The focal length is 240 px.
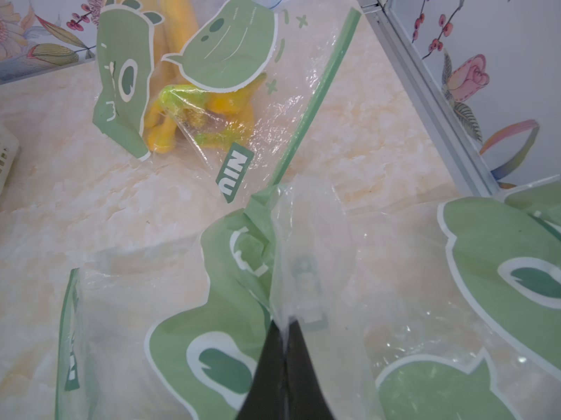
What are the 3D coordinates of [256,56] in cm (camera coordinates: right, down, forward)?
(-2.3, -13.7, 22.0)

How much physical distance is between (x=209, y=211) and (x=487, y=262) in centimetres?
28.1

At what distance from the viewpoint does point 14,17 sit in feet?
1.195

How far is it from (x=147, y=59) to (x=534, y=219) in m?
0.381

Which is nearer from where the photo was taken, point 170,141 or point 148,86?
point 148,86

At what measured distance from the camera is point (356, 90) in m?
0.334

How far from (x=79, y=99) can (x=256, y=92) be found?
336 millimetres

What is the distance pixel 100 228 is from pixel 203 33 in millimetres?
252

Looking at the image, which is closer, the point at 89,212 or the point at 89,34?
the point at 89,212

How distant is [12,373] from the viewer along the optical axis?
264 millimetres

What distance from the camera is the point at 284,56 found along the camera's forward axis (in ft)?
0.712

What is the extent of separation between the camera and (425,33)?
37.4cm

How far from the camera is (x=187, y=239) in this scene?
289 mm

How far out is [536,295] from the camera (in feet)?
0.529

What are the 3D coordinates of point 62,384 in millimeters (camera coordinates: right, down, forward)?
(-214, 160, 245)

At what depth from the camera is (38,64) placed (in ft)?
1.404

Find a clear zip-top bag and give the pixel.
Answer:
(196, 90)

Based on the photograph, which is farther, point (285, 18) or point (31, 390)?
point (31, 390)
